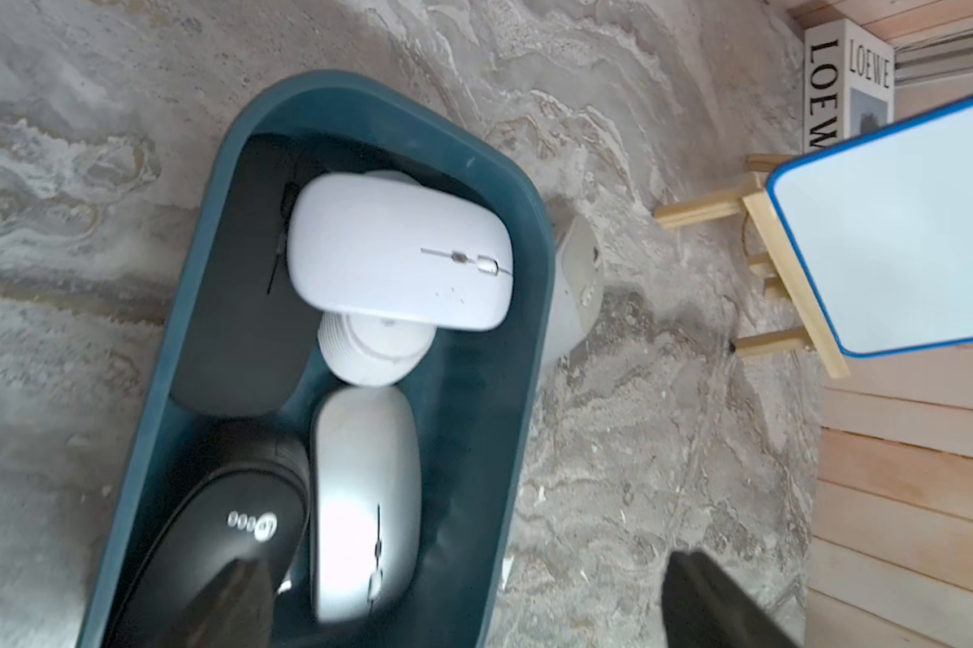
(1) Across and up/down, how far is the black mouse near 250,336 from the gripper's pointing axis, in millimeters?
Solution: The alignment correction needed for the black mouse near 250,336 in the end effector's frame is 87 millimeters left and 36 millimeters down.
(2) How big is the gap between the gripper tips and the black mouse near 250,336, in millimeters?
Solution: The separation between the fingertips and the black mouse near 250,336 measures 155 millimeters.
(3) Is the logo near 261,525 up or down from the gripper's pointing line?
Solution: For pointing at the logo near 261,525, the required vertical shift in the gripper's own frame is down.
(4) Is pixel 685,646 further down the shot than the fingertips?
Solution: Yes.
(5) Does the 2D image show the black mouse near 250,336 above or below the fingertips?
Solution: In the 2D image, the black mouse near 250,336 is above the fingertips.
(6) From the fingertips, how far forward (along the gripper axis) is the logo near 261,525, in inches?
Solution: The forward distance from the fingertips along the gripper's pointing direction to the logo near 261,525 is 3.4 inches.
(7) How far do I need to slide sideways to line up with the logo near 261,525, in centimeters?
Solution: The sideways correction needed to align the end effector with the logo near 261,525 is 8.1 centimeters left.
